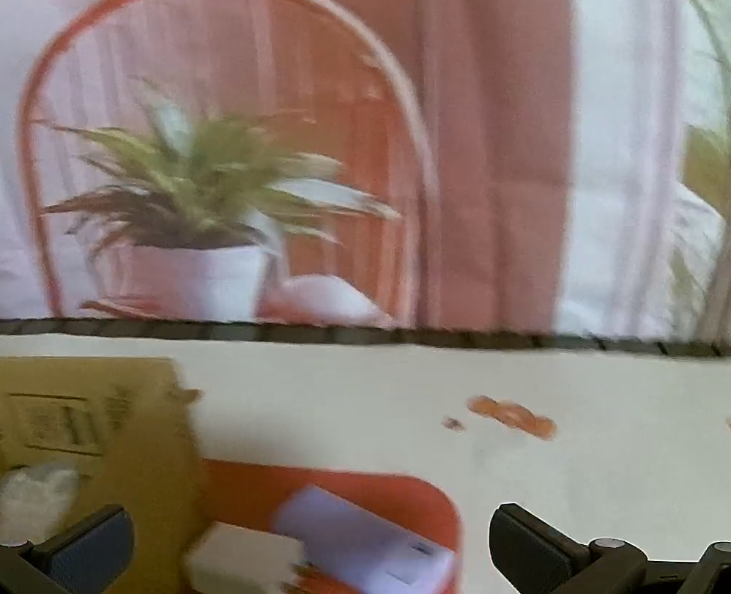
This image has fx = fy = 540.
Tell me which of the spot at (568, 6) and the pale lilac power bank near (374, 556) is more distant from the lens.
=> the spot at (568, 6)
Tell me which of the spot at (195, 390) and the white charger plug near (242, 567) is more distant from the lens.
=> the spot at (195, 390)
Tell me which of the spot at (259, 318) and the spot at (393, 187) is more distant from the lens.
=> the spot at (259, 318)
Tell me which of the spot at (461, 103) and the spot at (160, 343) is more distant from the lens.
=> the spot at (160, 343)
Depth of the spot at (454, 367) from the viewer (millimeters)?
=> approx. 420 mm
